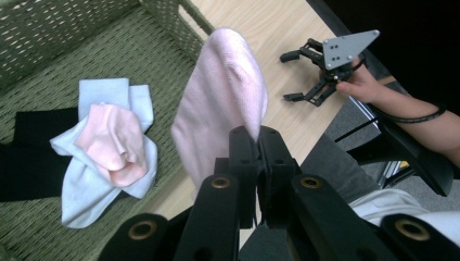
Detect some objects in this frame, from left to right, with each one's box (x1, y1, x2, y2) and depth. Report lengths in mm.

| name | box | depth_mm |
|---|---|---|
| green woven basket | [0, 0, 213, 261] | 332 |
| black cloth | [0, 108, 78, 202] | 305 |
| light blue cloth | [50, 78, 157, 228] | 316 |
| black cloth | [239, 135, 380, 261] | 569 |
| black chair | [347, 119, 460, 197] | 547 |
| black bracelet | [372, 104, 447, 124] | 489 |

